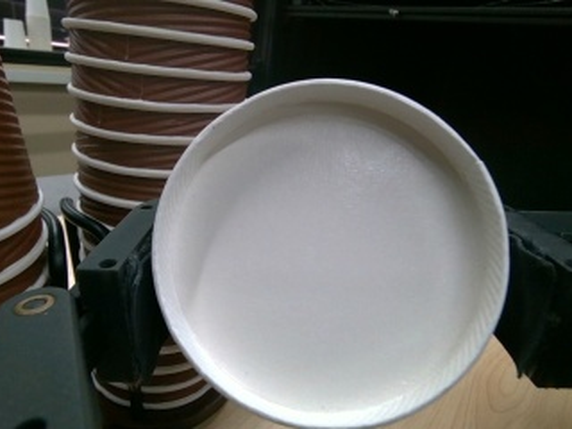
> Under 6cm from the camera, the spot at column 11, row 108? Yes or no?
no
> depth of the spot at column 142, row 408 relative to the spot at column 422, row 193, how much more
13.4cm
> Guess how far the spot at column 294, row 172 is from the lens.
8.8cm
> In this image, is the spot at column 245, row 336 over 10cm away from the camera? Yes or no?
no
